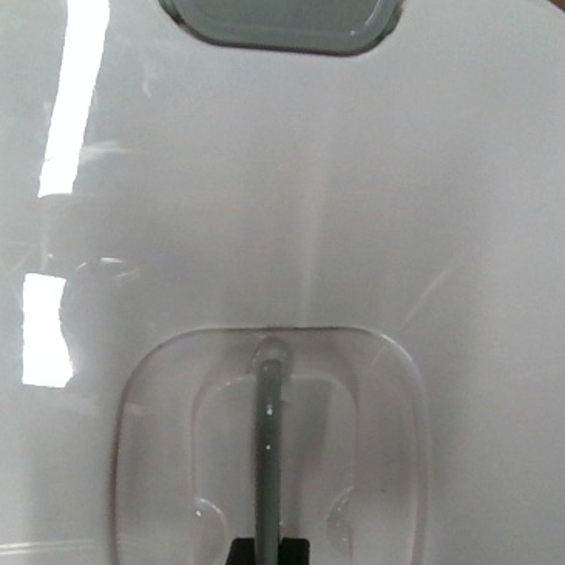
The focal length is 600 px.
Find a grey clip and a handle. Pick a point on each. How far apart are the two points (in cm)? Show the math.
Grey clip: pixel (277, 2), depth ≈ 19.1 cm
Handle: pixel (270, 420), depth ≈ 20.6 cm
Offset across the image ≈ 13.6 cm
Depth offset = 20.6 - 19.1 = 1.5 cm
Total distance = √(offset across the image² + depth offset²) = √(13.6² + 1.5²) = 13.7 cm
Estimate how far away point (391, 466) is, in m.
0.23
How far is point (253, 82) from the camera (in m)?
0.20
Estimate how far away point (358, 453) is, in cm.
22.9
